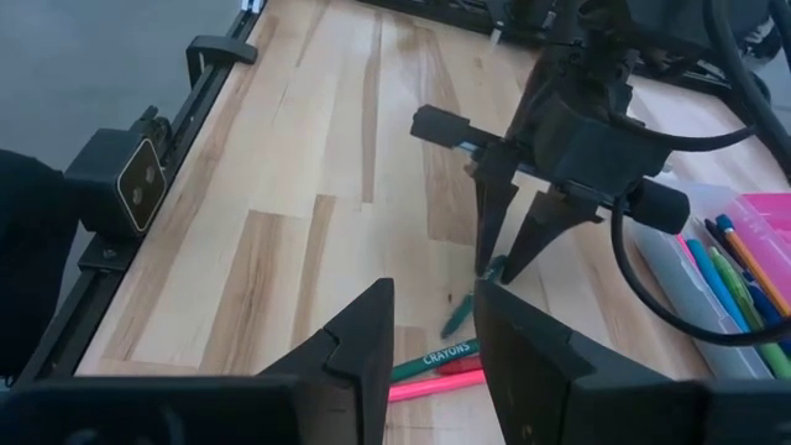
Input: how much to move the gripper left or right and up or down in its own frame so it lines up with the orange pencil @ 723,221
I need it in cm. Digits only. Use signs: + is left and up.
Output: -31.0, -7.7
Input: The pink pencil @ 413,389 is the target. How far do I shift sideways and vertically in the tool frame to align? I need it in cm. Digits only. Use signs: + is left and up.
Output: 0.2, -10.8
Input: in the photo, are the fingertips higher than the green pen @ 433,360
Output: yes
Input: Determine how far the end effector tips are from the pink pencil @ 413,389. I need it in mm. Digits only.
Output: 135
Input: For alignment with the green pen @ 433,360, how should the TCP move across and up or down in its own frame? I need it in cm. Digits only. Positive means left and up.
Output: -1.1, -10.2
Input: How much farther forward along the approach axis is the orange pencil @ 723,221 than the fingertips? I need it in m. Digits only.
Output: 0.271
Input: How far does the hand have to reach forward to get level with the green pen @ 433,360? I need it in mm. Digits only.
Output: 98
